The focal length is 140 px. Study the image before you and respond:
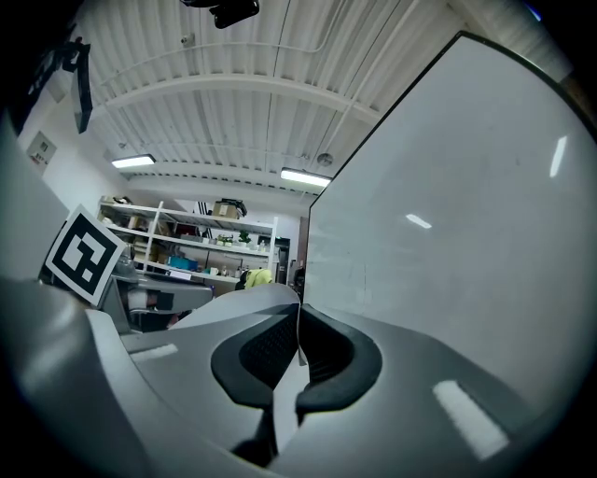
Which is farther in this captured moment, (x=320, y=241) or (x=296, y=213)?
(x=296, y=213)

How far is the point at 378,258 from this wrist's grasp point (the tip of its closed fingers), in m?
0.336

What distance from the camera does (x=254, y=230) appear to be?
236.1cm

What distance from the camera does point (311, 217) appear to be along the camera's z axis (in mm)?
1038

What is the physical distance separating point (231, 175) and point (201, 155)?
65.9cm

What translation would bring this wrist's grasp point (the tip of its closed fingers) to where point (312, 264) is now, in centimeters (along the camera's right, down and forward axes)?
(8.3, 13.1, 75.4)

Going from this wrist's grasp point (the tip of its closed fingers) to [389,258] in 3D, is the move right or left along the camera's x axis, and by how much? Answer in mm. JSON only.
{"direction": "right", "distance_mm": 233}

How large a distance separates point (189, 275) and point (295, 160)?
2303 millimetres

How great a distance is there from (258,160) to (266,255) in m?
1.585

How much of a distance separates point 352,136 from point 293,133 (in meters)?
0.779

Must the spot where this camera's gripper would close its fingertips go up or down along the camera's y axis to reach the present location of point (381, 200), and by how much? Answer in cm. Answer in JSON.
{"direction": "up", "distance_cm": 15.5}

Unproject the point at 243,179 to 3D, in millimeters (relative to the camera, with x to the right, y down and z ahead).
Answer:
(-1080, -1074, 2516)

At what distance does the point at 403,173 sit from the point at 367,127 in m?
1.692

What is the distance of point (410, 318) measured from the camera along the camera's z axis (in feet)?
0.725

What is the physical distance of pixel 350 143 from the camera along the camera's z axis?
1678 millimetres

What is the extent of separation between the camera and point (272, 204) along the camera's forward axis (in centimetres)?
284.3

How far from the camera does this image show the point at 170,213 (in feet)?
5.993

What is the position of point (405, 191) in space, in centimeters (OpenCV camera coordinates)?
(26.1, -10.7, 29.3)

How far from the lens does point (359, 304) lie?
0.387 meters

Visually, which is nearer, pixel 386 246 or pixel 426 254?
pixel 426 254

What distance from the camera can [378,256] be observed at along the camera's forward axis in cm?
35.8

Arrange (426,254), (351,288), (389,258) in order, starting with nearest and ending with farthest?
(426,254)
(389,258)
(351,288)

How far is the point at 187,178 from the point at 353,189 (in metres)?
3.566

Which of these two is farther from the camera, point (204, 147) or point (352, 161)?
point (204, 147)

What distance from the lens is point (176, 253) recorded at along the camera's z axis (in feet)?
5.841

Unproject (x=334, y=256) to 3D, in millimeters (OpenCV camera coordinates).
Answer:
(152, 93, 603)

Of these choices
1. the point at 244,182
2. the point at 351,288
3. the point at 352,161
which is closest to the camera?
the point at 351,288
